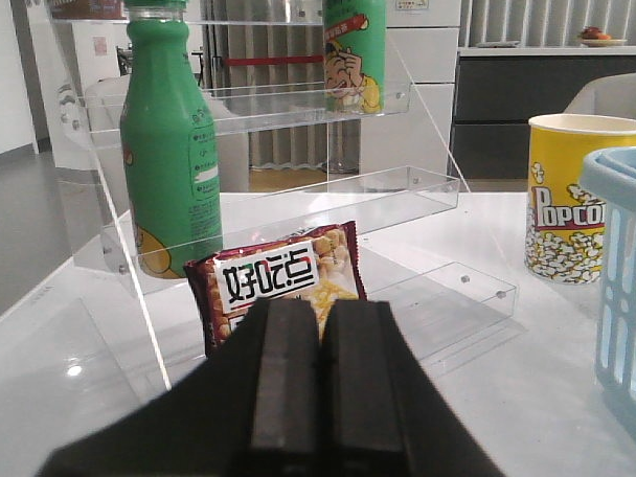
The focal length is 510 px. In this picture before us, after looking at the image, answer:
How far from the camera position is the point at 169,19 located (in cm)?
33.3

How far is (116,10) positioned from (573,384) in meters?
0.499

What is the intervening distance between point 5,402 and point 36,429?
4.9 cm

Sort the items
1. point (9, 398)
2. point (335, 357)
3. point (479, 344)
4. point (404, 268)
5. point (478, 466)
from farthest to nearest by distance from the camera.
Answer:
point (404, 268) > point (479, 344) > point (9, 398) > point (335, 357) > point (478, 466)

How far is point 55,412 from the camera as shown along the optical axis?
403 mm

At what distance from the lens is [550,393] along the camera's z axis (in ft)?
1.360

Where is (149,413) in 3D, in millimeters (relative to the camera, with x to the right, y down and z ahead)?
(-23, 24, 71)

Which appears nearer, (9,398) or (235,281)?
(235,281)

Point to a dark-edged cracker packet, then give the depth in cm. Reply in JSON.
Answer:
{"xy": [281, 279], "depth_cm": 37.6}

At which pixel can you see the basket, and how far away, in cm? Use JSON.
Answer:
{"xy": [626, 264], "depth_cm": 34.9}

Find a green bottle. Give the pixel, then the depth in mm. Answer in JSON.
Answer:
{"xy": [174, 160], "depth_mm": 354}

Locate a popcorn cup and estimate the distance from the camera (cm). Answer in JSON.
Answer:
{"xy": [568, 211], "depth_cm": 55.2}

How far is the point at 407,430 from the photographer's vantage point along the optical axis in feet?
0.239

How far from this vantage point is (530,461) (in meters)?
0.350

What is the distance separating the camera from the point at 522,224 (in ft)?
2.533

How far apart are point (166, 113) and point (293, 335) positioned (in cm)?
28.4

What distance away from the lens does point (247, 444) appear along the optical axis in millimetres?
69

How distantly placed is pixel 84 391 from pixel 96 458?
0.411 m

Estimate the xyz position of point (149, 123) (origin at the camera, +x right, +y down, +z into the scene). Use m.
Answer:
(-0.113, -0.077, 0.344)

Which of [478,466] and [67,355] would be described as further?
[67,355]

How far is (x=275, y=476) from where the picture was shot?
7.1cm
